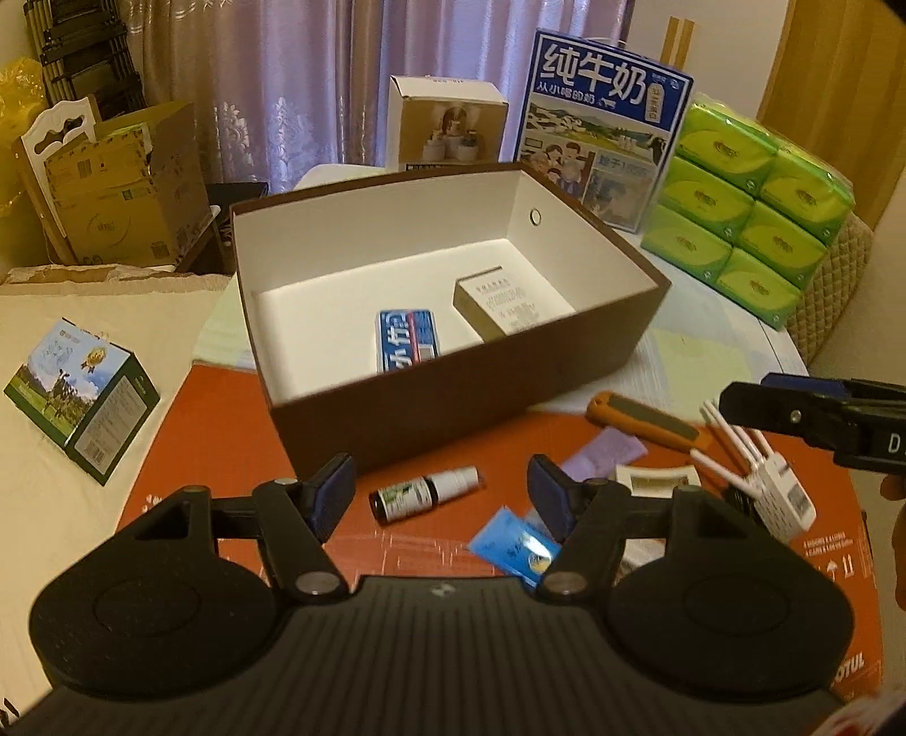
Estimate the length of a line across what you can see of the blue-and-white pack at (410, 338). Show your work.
Real size ≈ 5.2 cm
Edges: (378, 341), (436, 337)
Apparent size = √((436 - 378)² + (341 - 337)²) = 58 px
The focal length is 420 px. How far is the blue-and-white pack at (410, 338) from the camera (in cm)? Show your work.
Depth = focal length · real size / apparent size = 420 · 5.2 / 58 = 37.7 cm
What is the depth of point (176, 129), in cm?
80.5
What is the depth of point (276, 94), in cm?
124.9
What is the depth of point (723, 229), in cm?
47.8
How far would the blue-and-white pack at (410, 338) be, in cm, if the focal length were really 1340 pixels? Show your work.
Depth = focal length · real size / apparent size = 1340 · 5.2 / 58 = 120.1 cm
